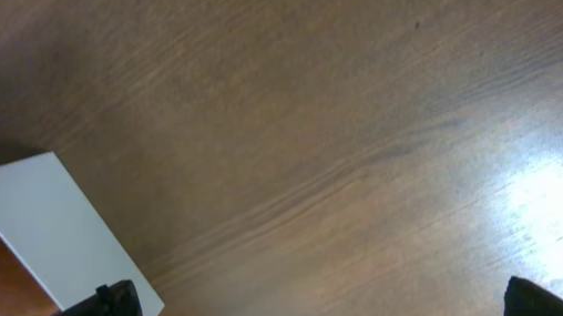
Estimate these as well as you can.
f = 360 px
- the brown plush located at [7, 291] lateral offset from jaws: 26.0 cm left.
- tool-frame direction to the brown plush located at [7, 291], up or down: Down.
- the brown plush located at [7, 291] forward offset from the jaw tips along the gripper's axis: 15.8 cm.
